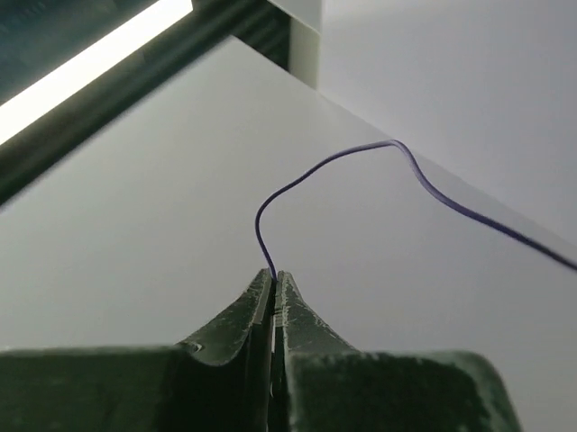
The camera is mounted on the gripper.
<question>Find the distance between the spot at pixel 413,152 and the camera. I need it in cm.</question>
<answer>80.1 cm</answer>
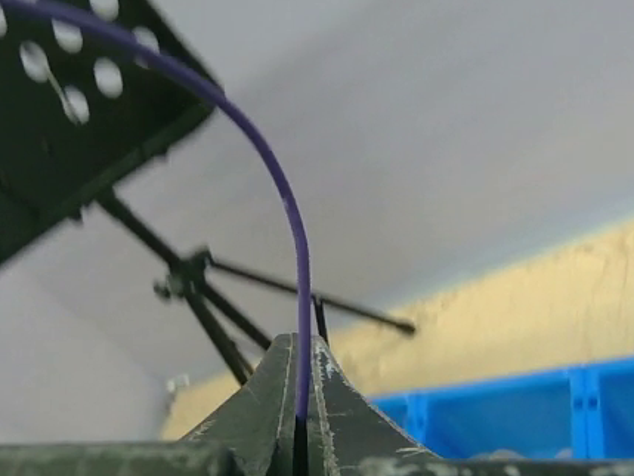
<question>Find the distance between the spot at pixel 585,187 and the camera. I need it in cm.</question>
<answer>71.7 cm</answer>
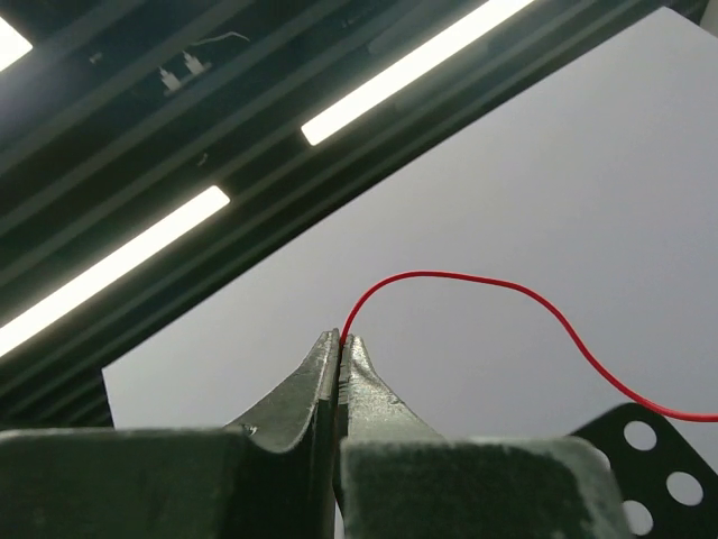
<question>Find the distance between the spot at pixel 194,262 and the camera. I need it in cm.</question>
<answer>185.1 cm</answer>
